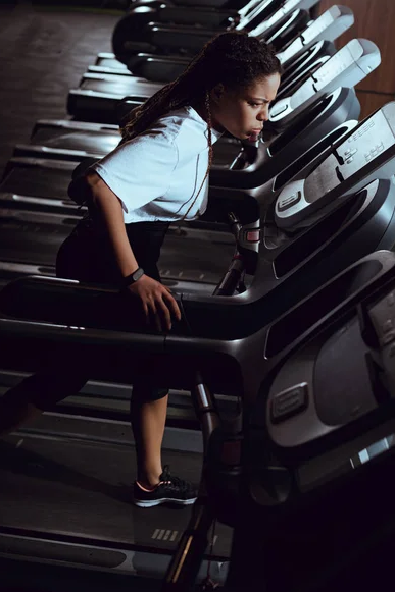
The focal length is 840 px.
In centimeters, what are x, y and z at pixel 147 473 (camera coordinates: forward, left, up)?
(207, 12, -44)

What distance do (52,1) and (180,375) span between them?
322 inches

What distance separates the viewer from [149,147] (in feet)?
5.69

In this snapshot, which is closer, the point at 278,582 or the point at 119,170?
the point at 278,582

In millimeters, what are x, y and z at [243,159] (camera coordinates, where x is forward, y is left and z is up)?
(3439, -188, 559)

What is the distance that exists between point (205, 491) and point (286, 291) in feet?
2.45

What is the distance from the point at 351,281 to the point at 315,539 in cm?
70

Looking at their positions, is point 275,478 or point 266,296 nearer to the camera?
point 275,478

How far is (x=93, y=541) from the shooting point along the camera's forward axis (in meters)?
1.93

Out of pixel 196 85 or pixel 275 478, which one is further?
pixel 196 85

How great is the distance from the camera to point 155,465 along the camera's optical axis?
2067mm

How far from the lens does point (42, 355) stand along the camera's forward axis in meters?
2.04

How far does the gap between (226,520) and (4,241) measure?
2184mm

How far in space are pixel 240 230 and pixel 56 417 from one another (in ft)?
2.63

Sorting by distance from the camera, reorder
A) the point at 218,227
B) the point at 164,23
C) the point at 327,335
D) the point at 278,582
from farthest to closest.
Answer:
the point at 164,23
the point at 218,227
the point at 327,335
the point at 278,582

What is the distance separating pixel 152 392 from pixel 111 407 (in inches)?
18.9

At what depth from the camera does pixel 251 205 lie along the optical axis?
2929 mm

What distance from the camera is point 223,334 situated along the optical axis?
200 centimetres

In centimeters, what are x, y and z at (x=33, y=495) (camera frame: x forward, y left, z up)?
(209, 41, -50)

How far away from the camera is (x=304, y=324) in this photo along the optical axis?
1883 mm

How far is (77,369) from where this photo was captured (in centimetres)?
197

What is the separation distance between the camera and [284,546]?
1211 mm

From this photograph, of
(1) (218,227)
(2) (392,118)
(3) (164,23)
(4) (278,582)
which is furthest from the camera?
(3) (164,23)
